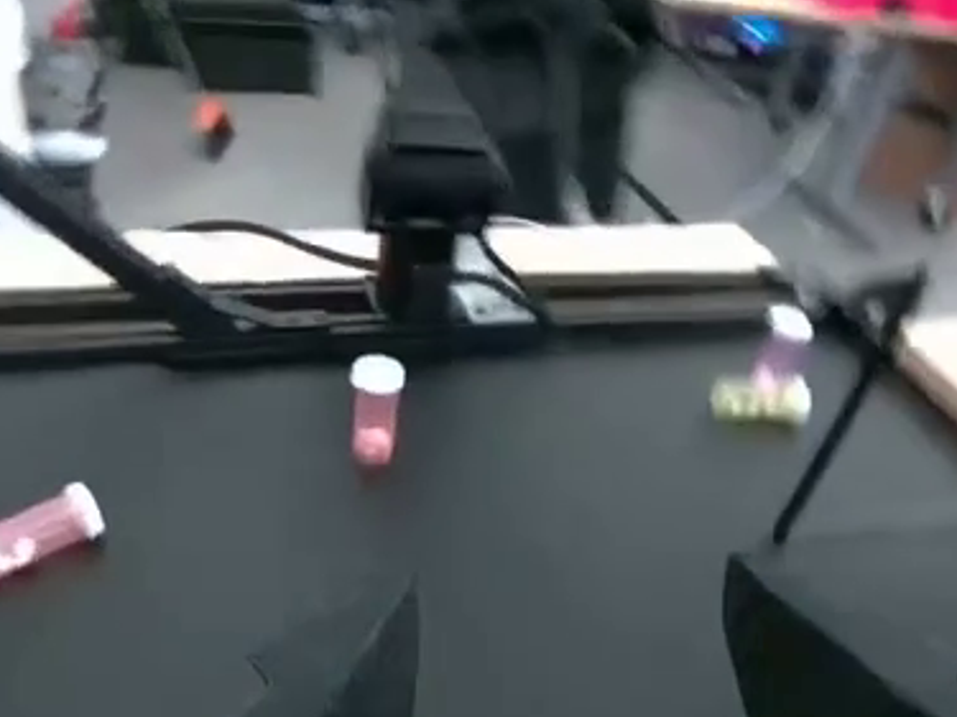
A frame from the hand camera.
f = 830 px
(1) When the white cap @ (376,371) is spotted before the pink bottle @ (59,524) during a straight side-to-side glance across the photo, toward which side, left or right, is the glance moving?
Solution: Left.
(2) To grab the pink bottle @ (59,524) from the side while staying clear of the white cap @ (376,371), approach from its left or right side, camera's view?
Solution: Left.
